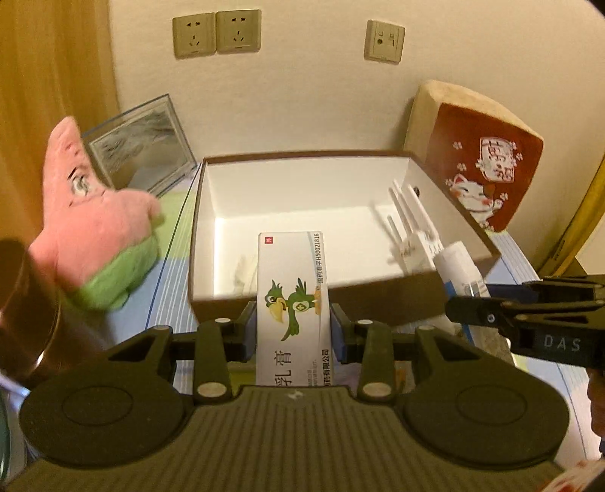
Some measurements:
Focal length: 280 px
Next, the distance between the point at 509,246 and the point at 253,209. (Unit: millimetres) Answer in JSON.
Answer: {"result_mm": 503}
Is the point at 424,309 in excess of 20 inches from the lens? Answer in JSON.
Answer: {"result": false}
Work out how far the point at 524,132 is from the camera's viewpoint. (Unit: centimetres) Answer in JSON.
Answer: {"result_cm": 32.9}
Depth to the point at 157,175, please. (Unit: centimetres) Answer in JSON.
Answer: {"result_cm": 47.8}
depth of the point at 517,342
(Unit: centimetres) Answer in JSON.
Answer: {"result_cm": 9.4}
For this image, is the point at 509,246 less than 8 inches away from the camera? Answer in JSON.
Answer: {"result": false}
